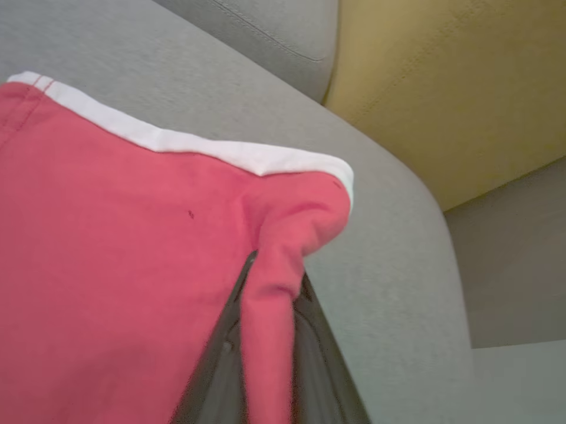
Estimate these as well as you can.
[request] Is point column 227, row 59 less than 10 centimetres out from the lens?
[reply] No
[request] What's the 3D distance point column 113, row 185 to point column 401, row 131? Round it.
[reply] Approximately 38 centimetres.
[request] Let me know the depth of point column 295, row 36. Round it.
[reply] I'd say 46 centimetres.
